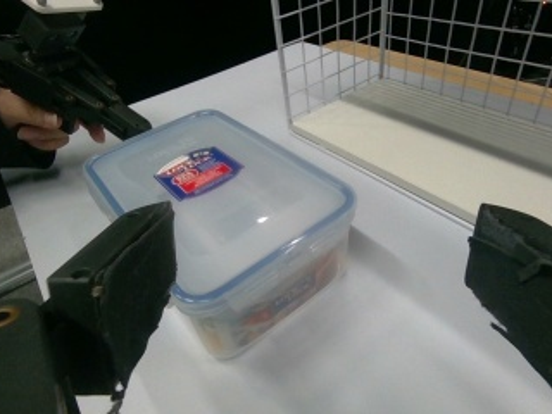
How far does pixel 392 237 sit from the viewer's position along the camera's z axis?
11.19 inches

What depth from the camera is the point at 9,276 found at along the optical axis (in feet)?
3.934

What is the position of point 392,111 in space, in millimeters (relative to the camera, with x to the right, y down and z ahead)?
(127, -104, 404)

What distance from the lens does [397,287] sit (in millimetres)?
249

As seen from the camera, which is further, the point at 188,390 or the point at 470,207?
the point at 470,207

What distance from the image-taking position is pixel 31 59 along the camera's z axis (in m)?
0.315

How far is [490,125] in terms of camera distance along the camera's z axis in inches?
14.21

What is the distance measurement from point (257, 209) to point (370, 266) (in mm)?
94

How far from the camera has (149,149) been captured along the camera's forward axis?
30.4 centimetres

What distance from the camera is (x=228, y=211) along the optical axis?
238 millimetres

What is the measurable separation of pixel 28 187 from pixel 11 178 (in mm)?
37

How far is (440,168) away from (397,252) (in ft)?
0.320

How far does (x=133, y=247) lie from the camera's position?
7.2 centimetres

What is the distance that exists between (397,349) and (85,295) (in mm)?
198

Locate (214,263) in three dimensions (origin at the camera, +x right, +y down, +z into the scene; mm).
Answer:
(-33, 30, 204)

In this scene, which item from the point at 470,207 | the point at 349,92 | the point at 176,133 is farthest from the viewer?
the point at 349,92

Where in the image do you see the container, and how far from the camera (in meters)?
(221, 214), 0.236 meters

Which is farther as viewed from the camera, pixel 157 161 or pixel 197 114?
pixel 197 114
